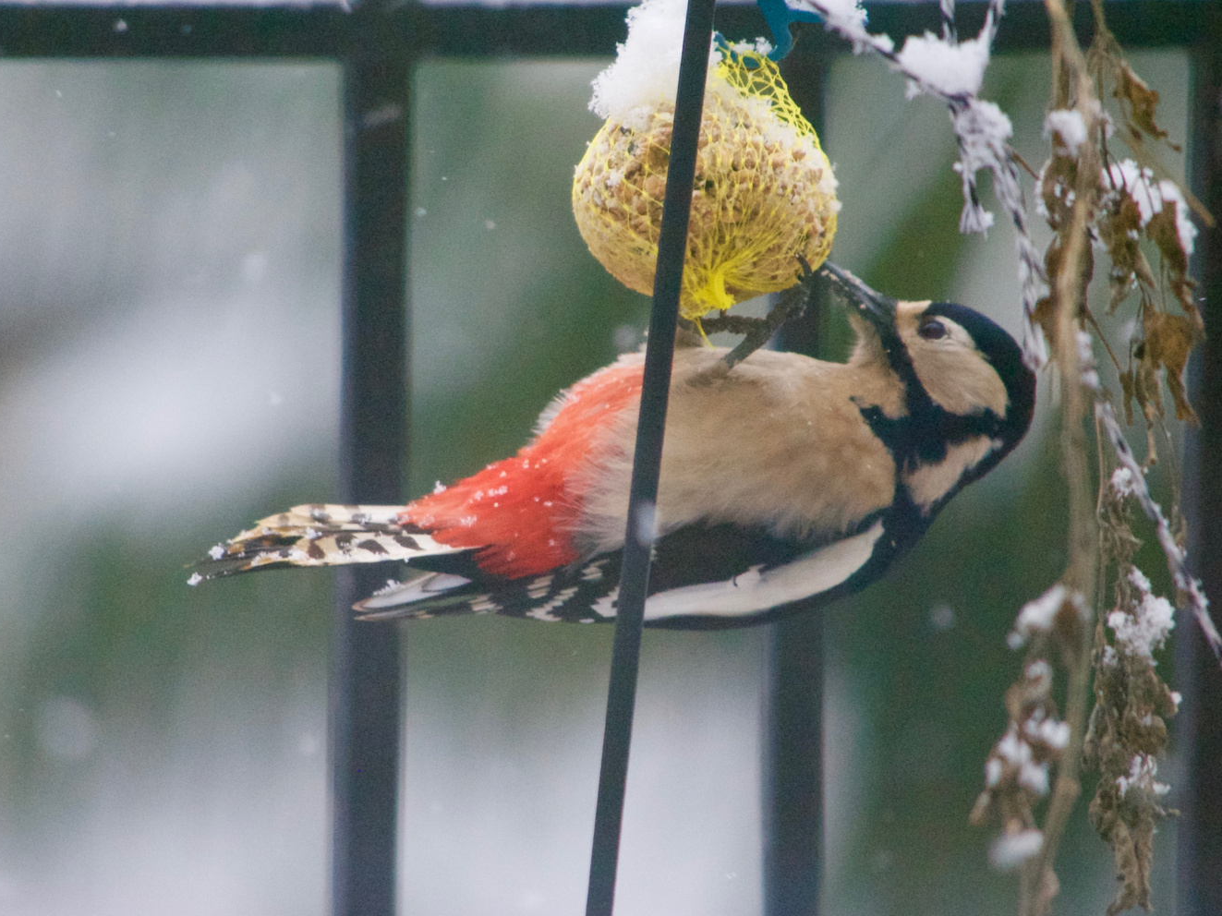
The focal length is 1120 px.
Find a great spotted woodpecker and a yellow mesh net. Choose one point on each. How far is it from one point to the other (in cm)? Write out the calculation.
Great spotted woodpecker: pixel (722, 499), depth ~ 28.2 cm
Yellow mesh net: pixel (728, 192), depth ~ 25.9 cm
Gap in the image plane ~ 7.3 cm
Depth gap = 28.2 - 25.9 = 2.3 cm
Total distance = sqrt(gap in the image plane**2 + depth gap**2) = sqrt(7.3**2 + 2.3**2) = 7.7 cm
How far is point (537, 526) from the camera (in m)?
0.29
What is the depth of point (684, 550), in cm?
28.6
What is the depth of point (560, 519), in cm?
29.0
